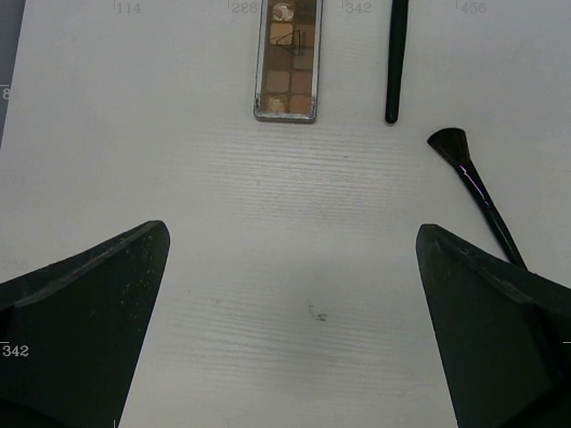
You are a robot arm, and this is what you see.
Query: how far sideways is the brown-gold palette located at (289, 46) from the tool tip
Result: 1.0 cm left.
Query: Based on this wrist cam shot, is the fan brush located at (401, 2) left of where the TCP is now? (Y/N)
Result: N.
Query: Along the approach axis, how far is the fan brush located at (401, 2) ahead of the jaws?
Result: 26.0 cm.
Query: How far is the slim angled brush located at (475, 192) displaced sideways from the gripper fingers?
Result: 13.9 cm right.
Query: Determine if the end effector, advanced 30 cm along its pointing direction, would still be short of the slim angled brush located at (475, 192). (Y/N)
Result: N.
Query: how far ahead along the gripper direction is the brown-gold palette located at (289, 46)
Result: 23.0 cm.
